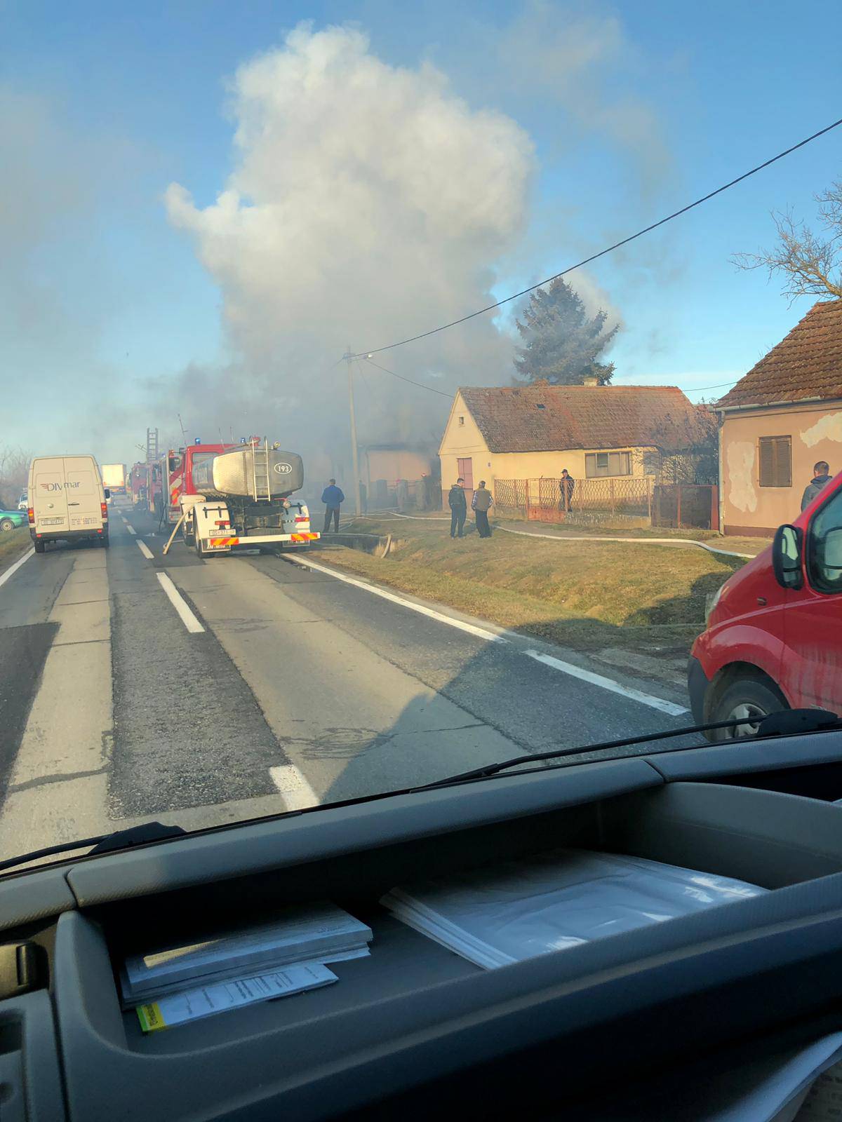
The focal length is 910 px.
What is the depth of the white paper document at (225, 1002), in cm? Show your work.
Opposite edges: (137, 1021), (329, 968)
True size ≈ 33.8 cm
Size in the image = √((329 − 137)² + (1021 − 968)²) = 199 px
Distance from the camera = focal length × true size / size in the image = 910 × 33.8 / 199 = 154.6 cm
